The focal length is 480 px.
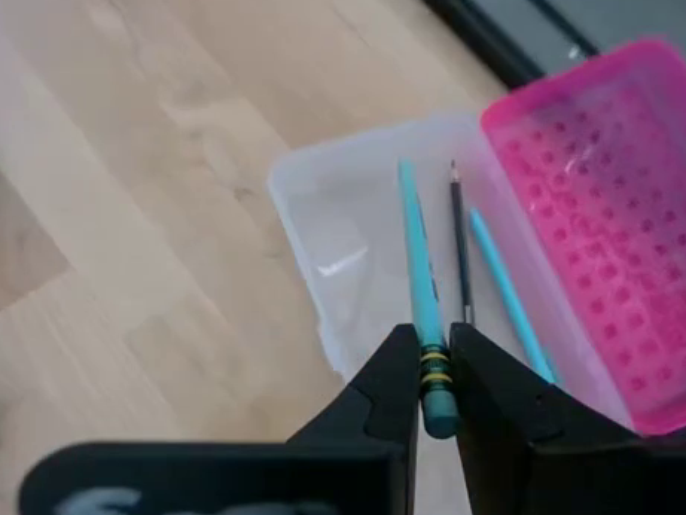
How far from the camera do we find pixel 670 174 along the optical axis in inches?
11.12

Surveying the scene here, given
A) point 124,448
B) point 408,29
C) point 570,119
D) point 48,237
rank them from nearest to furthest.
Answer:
point 124,448
point 48,237
point 570,119
point 408,29

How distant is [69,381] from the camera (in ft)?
0.826

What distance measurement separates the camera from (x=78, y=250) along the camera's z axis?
27.4cm

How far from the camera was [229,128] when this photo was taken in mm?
308

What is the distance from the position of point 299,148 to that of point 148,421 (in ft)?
0.582

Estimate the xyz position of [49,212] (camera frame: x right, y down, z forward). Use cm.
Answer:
(-16.1, -2.5, 28.0)

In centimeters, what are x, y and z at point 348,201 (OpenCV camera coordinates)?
(0.4, -3.4, 29.5)

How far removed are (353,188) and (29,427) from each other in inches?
8.21

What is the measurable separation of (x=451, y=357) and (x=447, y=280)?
0.195 meters

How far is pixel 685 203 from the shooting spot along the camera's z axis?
10.95 inches

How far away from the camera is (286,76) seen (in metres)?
0.325

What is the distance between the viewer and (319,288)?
277 millimetres

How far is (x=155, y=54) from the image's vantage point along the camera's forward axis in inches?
12.60

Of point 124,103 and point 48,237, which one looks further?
point 124,103

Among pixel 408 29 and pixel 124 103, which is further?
pixel 408 29

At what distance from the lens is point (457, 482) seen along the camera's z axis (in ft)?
0.778

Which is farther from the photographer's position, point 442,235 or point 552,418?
point 442,235

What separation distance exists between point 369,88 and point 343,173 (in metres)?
0.071

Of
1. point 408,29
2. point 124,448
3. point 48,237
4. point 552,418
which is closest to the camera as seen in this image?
point 124,448

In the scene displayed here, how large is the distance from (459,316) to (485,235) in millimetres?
52

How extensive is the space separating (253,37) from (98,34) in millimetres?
96

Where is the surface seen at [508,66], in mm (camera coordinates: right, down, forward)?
(117, -135, 332)
